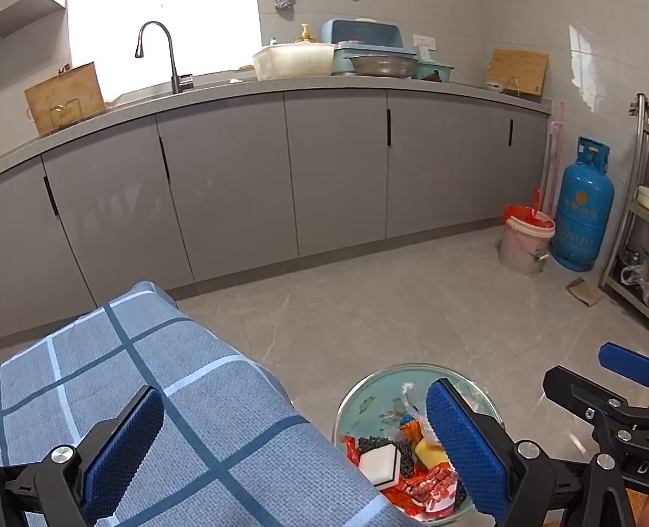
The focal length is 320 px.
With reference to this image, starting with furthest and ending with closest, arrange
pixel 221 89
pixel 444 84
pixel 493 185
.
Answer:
pixel 493 185, pixel 444 84, pixel 221 89

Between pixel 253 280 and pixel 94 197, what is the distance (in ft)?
2.32

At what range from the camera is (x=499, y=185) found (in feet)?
5.16

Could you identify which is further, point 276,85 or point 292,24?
point 292,24

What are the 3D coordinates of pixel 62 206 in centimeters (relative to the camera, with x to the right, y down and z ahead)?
(-87.7, -22.3, 82.8)

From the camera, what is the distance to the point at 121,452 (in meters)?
0.06

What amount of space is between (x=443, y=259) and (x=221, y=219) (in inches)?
38.33

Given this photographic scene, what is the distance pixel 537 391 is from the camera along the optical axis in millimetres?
785

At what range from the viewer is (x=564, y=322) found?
1.03 metres

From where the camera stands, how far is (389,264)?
1396 mm

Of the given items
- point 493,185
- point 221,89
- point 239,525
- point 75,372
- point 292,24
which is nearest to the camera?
point 239,525

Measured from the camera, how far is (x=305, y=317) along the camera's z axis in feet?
3.68

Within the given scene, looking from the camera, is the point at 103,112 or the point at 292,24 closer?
the point at 103,112

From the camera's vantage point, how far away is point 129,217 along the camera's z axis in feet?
3.15

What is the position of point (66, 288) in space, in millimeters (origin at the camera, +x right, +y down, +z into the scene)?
(-978, 73, 952)

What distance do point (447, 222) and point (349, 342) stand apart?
885 millimetres

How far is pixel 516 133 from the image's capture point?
4.728 ft

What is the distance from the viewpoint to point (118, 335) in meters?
0.34

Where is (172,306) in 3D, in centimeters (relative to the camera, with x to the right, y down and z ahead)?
(-21.4, 5.8, 42.1)

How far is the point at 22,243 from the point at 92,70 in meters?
0.77

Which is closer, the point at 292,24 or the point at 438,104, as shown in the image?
the point at 438,104

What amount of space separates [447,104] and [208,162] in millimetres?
1009

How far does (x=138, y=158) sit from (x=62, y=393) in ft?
2.81
